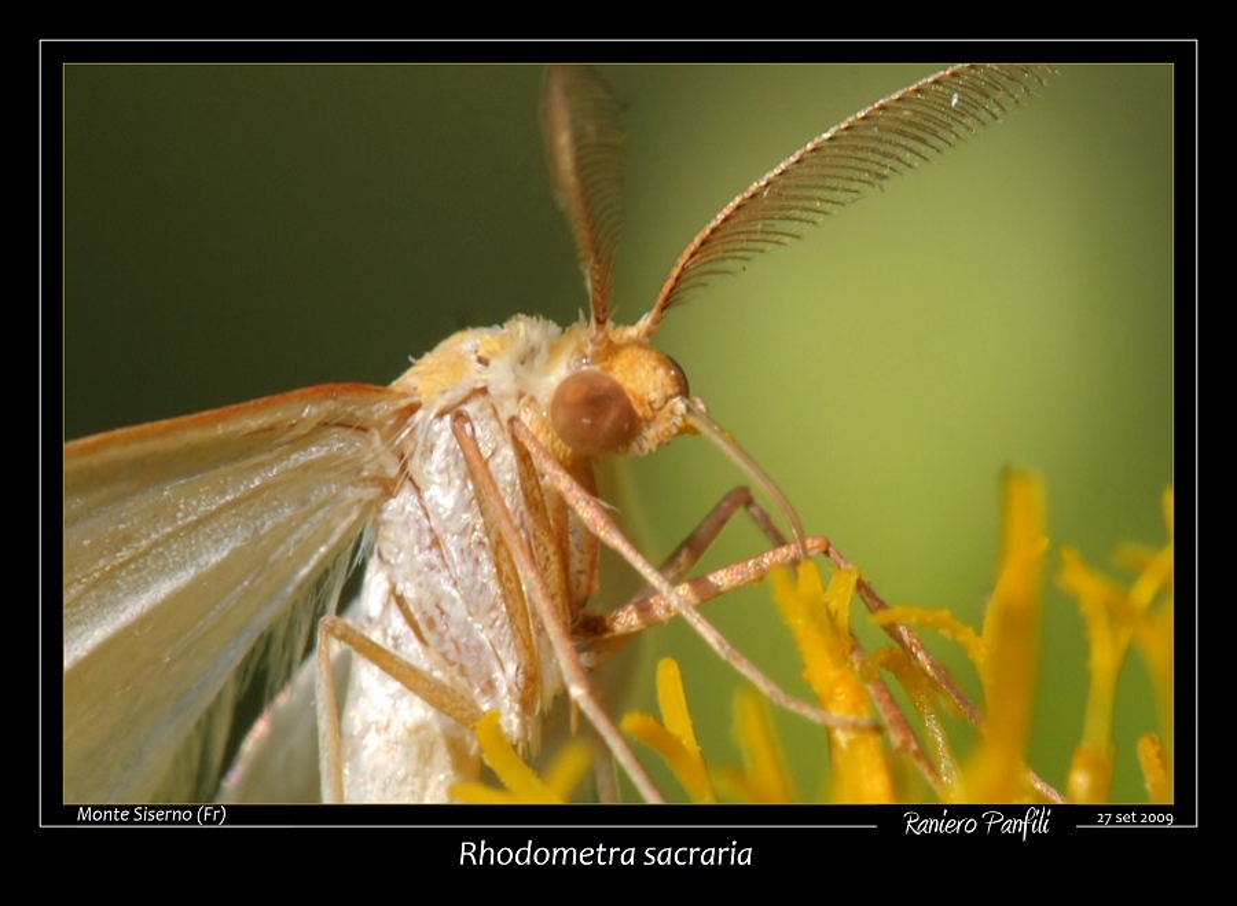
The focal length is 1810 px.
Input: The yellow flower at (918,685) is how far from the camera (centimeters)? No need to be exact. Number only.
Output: 2
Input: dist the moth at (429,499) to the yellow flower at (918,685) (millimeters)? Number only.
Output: 6
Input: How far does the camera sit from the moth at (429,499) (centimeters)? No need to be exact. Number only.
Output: 2
